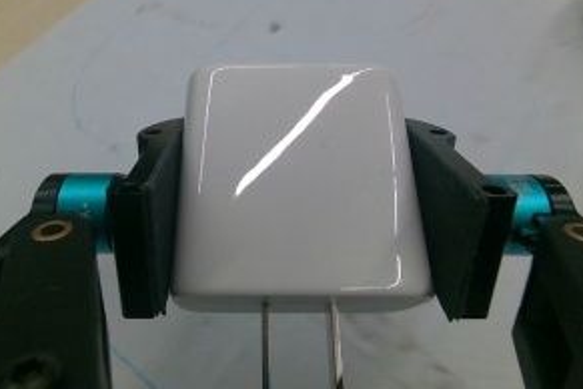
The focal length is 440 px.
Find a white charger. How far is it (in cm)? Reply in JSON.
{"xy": [301, 231], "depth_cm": 8.8}
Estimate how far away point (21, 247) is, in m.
0.067
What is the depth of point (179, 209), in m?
0.093
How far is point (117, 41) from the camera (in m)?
0.211
